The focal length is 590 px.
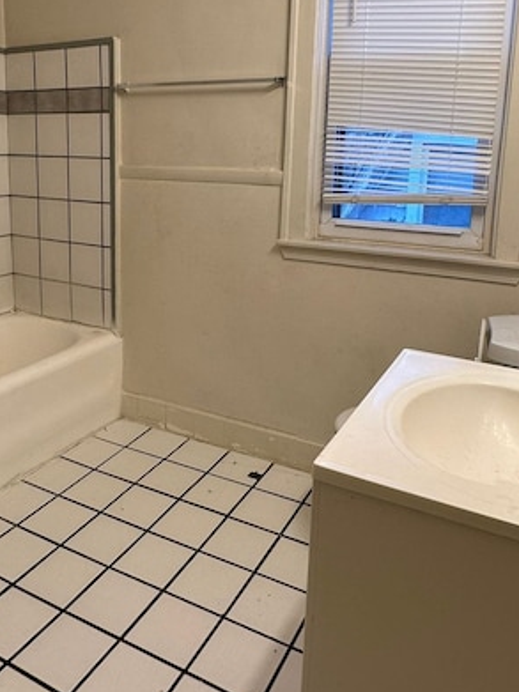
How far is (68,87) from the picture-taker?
2.34 metres

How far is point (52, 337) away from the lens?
8.76 feet

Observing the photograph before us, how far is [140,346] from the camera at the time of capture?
2.57m

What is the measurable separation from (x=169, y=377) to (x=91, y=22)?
5.02 ft

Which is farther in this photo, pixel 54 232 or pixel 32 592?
pixel 54 232

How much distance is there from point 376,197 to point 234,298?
26.4 inches

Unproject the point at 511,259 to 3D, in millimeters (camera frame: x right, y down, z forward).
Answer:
(755, -284, 1849)

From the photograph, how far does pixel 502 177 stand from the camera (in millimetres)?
1785

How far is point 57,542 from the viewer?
1.91 meters

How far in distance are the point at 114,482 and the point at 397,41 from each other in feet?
6.00

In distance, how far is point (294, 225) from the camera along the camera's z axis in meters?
2.11

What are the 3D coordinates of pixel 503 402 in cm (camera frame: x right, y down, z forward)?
(46, 9, 120)

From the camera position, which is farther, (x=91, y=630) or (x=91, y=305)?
(x=91, y=305)

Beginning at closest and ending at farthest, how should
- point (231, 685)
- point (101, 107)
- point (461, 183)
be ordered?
1. point (231, 685)
2. point (461, 183)
3. point (101, 107)

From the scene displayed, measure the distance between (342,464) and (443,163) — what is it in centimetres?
134

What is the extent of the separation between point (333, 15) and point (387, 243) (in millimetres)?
797

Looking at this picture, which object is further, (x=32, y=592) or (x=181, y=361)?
(x=181, y=361)

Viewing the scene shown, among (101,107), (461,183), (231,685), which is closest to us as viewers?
(231,685)

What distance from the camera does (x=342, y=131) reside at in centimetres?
198

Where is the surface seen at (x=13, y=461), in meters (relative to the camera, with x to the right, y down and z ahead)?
(-0.91, 0.40, 2.18)

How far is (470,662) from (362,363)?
4.39 ft

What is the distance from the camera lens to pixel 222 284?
2310 mm

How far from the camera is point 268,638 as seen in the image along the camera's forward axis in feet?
5.43
